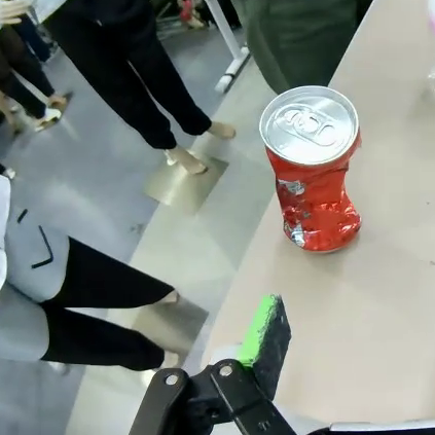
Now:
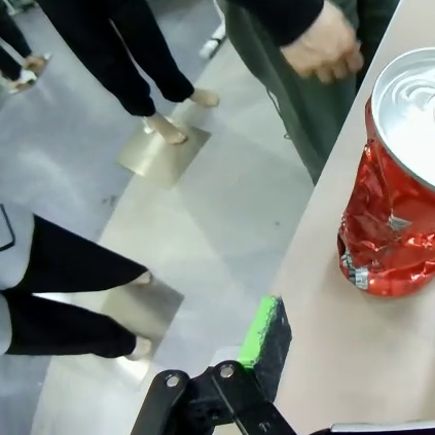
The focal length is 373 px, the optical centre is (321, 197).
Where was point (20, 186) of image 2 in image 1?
[49, 218]
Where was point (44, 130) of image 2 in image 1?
[71, 165]
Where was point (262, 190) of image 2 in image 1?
hidden
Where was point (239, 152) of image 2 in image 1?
[255, 178]
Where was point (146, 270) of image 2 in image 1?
[173, 290]
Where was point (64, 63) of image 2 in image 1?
[86, 101]
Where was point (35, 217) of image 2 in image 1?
[70, 239]
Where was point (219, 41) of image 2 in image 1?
[233, 76]
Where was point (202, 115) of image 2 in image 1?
[220, 146]
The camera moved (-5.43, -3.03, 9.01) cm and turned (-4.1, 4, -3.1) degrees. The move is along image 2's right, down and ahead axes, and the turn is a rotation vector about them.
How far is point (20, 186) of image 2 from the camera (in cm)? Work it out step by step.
Same point in image 1: (49, 218)
Lens distortion: too large to triangulate
Depth by eye ≈ 154.7 cm
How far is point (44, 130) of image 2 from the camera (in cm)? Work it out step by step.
Same point in image 1: (71, 165)
Lens distortion: too large to triangulate
Depth by eye ≈ 172.0 cm
